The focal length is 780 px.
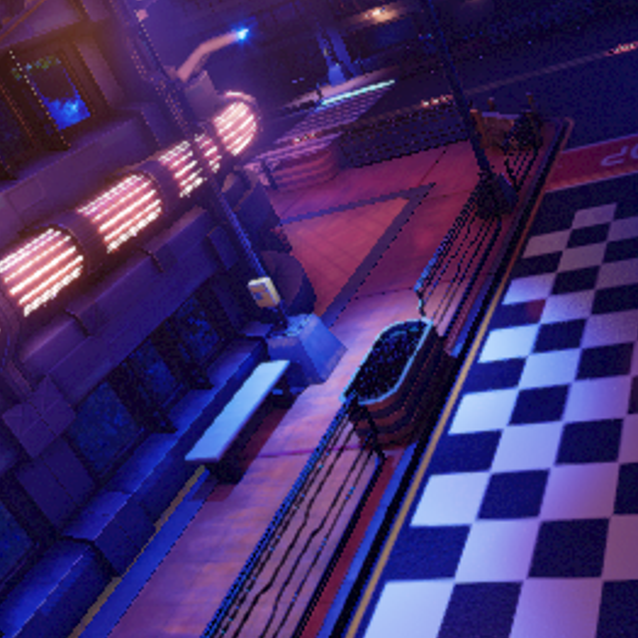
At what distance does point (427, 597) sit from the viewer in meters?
9.38

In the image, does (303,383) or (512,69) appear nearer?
(303,383)

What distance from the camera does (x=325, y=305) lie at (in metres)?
17.6

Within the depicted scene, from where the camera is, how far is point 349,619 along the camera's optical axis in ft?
31.9

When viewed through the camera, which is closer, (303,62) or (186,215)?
(186,215)

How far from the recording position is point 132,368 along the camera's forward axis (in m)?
13.4

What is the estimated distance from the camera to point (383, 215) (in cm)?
2118

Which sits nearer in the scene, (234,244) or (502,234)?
(234,244)

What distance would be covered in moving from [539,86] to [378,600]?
2220 cm

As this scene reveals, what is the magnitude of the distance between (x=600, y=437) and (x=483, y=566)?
2.43 metres

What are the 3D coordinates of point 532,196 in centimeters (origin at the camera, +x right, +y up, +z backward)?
(520, 298, -1805)

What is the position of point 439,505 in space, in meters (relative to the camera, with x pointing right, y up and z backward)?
(1.71, -2.51, -10.63)

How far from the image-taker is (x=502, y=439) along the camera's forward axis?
11163mm

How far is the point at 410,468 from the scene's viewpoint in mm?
11431

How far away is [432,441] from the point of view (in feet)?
39.1

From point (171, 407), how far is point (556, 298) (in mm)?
7094

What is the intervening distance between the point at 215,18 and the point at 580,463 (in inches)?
1611

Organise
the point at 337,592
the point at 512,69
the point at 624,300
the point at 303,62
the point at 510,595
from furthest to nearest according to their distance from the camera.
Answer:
the point at 303,62, the point at 512,69, the point at 624,300, the point at 337,592, the point at 510,595

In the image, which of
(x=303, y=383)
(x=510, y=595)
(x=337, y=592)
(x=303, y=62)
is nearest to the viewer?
(x=510, y=595)

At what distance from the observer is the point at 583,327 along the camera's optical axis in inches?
497

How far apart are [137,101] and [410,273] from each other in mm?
6501

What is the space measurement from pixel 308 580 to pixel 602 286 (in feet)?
23.7

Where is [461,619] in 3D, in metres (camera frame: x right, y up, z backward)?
(1.67, -3.37, -8.87)
